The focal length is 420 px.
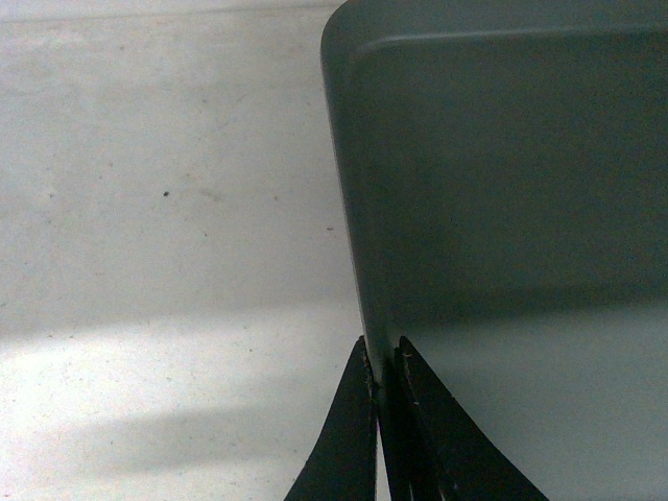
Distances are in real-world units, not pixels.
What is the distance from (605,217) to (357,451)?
0.104 meters

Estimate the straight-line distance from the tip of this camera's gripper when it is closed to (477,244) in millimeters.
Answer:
42

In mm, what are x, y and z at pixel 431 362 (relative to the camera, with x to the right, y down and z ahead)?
(21, 25, 99)

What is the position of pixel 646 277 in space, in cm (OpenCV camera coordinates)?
(8.2, 0.5, 11.2)

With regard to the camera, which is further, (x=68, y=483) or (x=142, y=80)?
(x=142, y=80)

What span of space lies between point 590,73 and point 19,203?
0.253 metres

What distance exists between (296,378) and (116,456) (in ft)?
0.222

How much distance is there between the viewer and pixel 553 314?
109 millimetres

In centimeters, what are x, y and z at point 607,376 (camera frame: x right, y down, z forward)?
(6.6, 3.0, 10.4)

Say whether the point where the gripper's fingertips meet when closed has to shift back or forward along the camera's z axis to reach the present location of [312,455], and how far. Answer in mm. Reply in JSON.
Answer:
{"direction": "back", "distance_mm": 34}

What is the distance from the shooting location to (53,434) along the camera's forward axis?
0.149m

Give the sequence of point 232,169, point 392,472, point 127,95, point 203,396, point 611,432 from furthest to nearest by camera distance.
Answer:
point 127,95 → point 232,169 → point 203,396 → point 611,432 → point 392,472

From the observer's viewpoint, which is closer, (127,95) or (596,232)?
(596,232)

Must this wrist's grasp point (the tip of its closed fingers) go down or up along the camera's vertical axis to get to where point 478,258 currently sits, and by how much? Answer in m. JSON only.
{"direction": "up", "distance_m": 0.022}

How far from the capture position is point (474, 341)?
10.6cm

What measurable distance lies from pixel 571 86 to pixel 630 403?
0.110m

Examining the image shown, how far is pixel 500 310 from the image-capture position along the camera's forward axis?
0.366 ft

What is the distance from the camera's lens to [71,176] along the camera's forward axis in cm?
20.7

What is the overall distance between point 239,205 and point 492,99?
0.115 meters

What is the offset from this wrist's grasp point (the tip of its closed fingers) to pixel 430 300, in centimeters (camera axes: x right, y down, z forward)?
(1.4, -1.2, 0.8)

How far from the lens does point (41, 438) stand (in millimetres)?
148

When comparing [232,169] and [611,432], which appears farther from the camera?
[232,169]

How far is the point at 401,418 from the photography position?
0.086 metres

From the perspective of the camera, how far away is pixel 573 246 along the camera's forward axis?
0.116 metres

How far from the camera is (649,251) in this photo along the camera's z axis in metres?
0.118

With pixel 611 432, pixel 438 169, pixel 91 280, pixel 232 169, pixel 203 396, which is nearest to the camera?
pixel 611 432
